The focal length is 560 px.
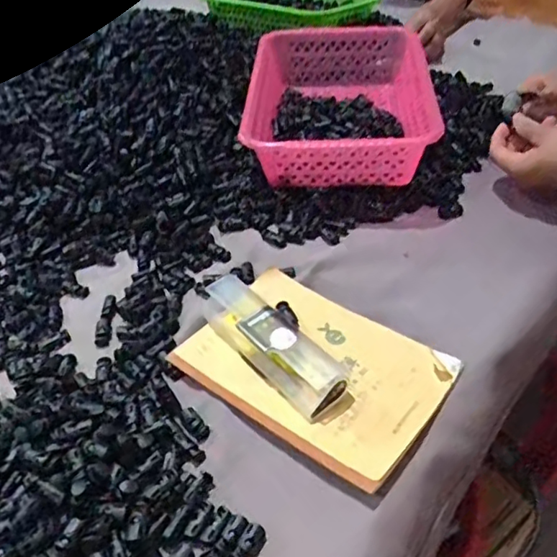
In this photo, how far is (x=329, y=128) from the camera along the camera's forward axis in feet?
2.203

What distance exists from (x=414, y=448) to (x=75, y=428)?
0.833 feet

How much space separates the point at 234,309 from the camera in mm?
490

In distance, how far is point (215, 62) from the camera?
75.9 centimetres

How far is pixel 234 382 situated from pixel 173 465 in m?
0.085

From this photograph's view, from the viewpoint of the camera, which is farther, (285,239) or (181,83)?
(181,83)

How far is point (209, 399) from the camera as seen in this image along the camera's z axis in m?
0.464

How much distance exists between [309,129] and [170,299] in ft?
0.879

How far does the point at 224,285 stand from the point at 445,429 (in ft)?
0.736

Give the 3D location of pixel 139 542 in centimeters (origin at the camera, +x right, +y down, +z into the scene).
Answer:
(-9.1, 17.3, 36.8)

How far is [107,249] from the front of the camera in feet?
2.019

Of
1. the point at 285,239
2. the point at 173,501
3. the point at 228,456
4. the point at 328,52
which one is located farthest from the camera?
the point at 328,52

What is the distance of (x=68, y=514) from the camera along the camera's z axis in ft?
1.212

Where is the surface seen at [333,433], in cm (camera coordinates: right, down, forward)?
(4.2, 11.9, 43.1)

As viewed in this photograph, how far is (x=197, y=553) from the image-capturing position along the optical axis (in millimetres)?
370

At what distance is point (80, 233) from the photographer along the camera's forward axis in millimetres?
622

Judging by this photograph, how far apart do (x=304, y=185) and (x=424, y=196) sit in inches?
5.41

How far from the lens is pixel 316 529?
1.292 ft

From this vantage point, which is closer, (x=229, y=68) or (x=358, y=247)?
(x=358, y=247)

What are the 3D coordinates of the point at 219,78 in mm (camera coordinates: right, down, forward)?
(-78, -262, 738)

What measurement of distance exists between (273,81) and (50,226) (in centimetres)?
35.3

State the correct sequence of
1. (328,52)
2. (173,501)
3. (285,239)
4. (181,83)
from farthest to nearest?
(328,52) → (181,83) → (285,239) → (173,501)
